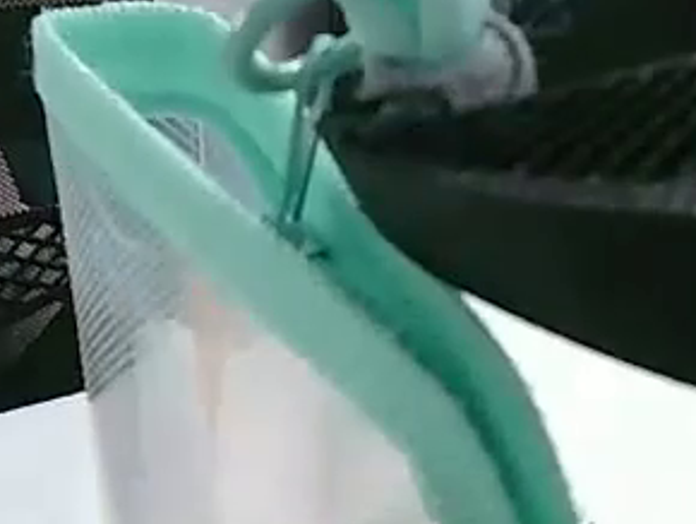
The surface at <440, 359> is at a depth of 10.6 centimetres.
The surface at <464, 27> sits 11.0 centimetres from the camera.
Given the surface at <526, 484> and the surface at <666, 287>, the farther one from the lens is the surface at <526, 484>.
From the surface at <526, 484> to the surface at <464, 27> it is 4.6 centimetres.
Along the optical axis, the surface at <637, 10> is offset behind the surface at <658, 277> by 2.9 centimetres.
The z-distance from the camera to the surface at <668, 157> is 8.3 centimetres.
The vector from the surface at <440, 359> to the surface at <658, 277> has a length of 3.1 centimetres.
